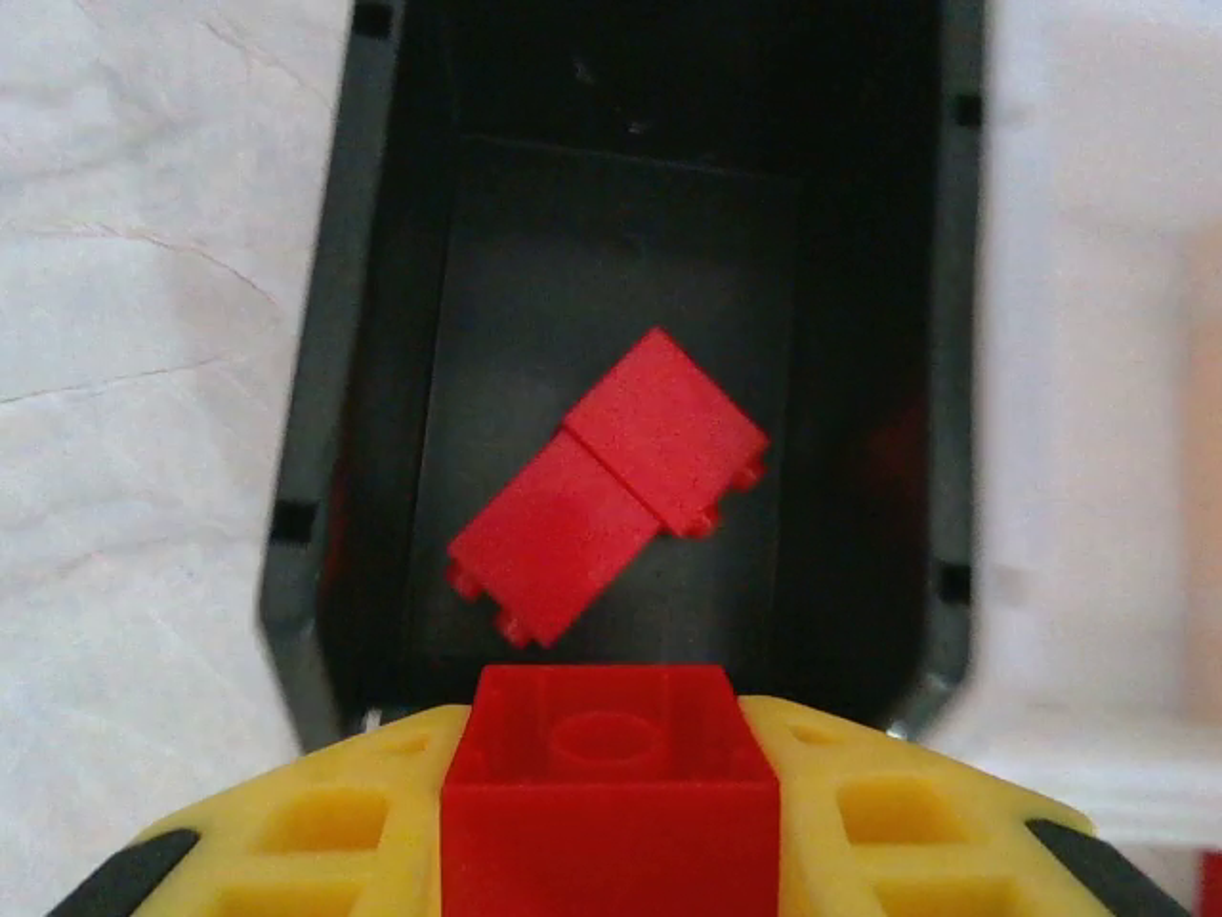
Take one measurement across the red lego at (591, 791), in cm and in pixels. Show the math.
Real span ≈ 2.7 cm
Edges: (442, 791), (778, 791)
Apparent span = 778 - 442 = 336 px
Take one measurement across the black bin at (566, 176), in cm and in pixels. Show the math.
Real span ≈ 11.6 cm
Edges: (296, 373), (969, 373)
Apparent span = 969 - 296 = 673 px
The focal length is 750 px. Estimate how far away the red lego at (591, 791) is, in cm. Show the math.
Depth = focal length · real span / apparent span = 750 · 2.7 / 336 = 6.0 cm
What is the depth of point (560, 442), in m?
0.170
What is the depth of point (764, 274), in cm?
21.2
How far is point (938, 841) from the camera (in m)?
0.061
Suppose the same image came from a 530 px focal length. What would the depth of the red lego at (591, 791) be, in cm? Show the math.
Depth = focal length · real span / apparent span = 530 · 2.7 / 336 = 4.3 cm
